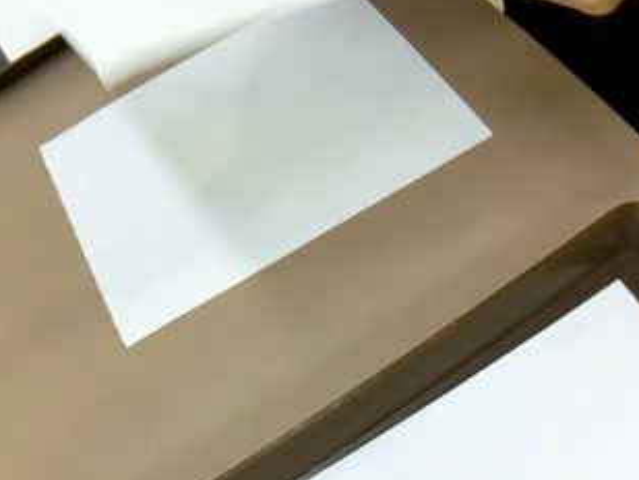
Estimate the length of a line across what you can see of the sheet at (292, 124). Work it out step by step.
Physical size: about 29.7 cm
Endpoints: (81, 247), (417, 52)
Apparent size = sqrt((417 - 81)^2 + (247 - 52)^2) = 388 px
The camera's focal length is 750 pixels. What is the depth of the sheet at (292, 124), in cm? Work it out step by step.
Depth = focal length * physical size / apparent size = 750 * 29.7 / 388 = 57.4 cm
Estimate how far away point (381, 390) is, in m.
0.426
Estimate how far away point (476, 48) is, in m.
0.538
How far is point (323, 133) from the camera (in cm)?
53.6
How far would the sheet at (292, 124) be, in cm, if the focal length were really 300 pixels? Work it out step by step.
Depth = focal length * physical size / apparent size = 300 * 29.7 / 388 = 23.0 cm
